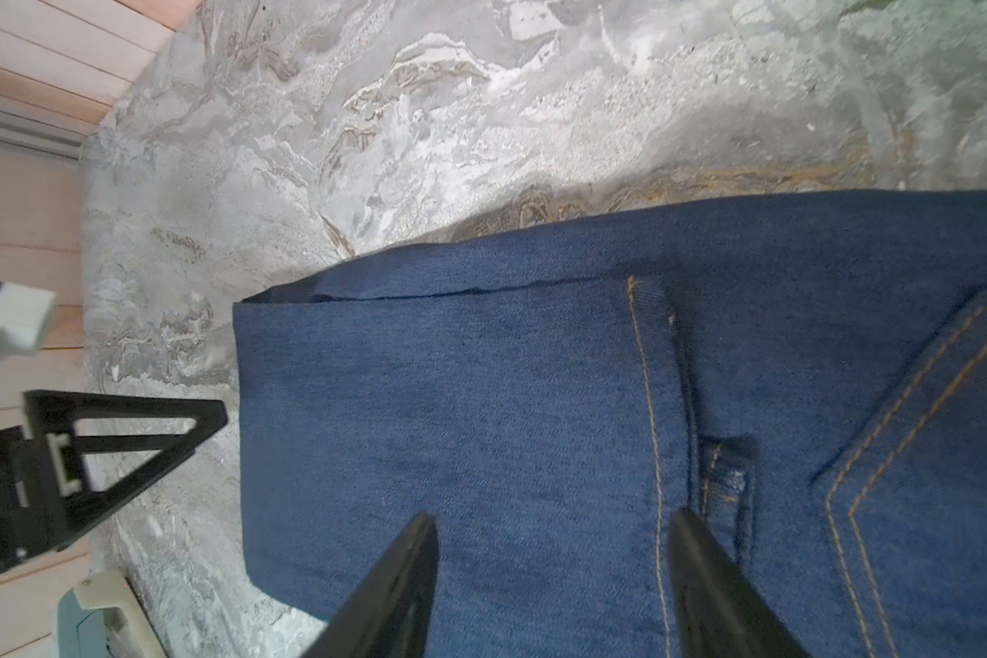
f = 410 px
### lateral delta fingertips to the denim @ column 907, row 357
11.1 centimetres right.

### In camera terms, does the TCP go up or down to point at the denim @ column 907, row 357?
Up.

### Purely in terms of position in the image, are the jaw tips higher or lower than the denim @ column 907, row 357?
Lower.

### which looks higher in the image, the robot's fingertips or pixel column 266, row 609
The robot's fingertips.

